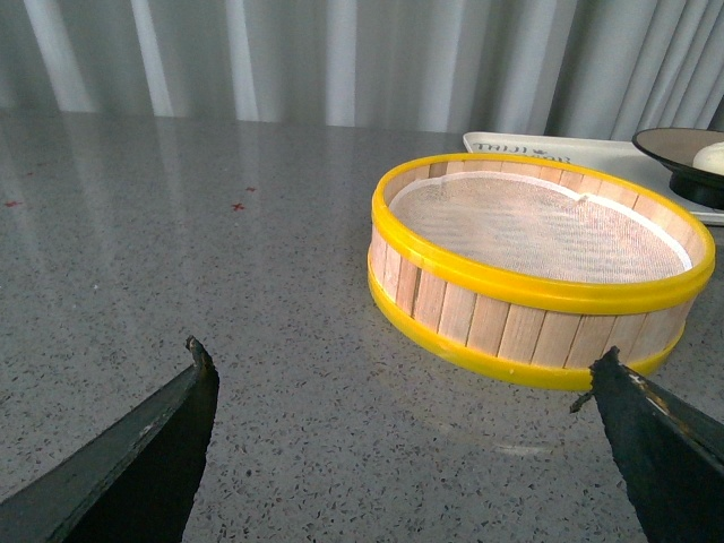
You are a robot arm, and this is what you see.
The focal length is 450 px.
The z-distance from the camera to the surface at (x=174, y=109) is 72.5 centimeters.
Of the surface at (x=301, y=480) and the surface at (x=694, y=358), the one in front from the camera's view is the surface at (x=301, y=480).
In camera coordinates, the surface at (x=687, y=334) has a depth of 30.3 centimeters.
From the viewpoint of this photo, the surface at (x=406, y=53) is 69.5 centimeters away.
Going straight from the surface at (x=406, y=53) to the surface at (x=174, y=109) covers 38.0 centimeters.
